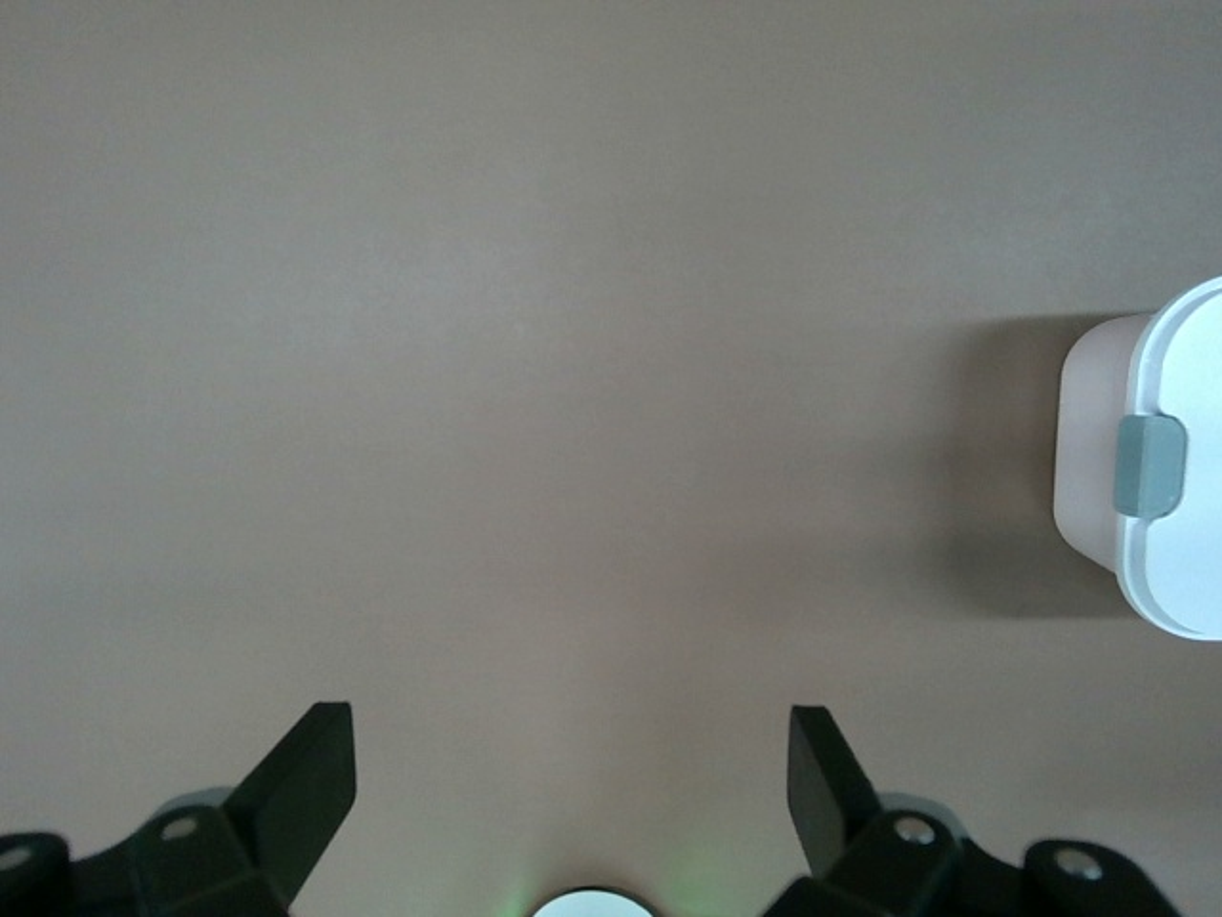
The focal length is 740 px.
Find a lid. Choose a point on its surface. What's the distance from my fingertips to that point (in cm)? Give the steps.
Where the fingertips would meet: pixel (570, 746), depth ≈ 16.4 cm
Lid: pixel (1169, 447), depth ≈ 46.0 cm
Ahead = object depth - fingertip depth = 46.0 - 16.4 = 29.6 cm
Right of the fingertips ≈ 35.7 cm
Down from the fingertips ≈ -7.4 cm
Distance = √(ahead² + right² + down²) = √(29.6² + 35.7² + (-7.4)²) = 47.0 cm
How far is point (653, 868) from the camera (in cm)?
69.5
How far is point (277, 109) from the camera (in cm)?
60.5
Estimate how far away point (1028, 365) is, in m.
0.612
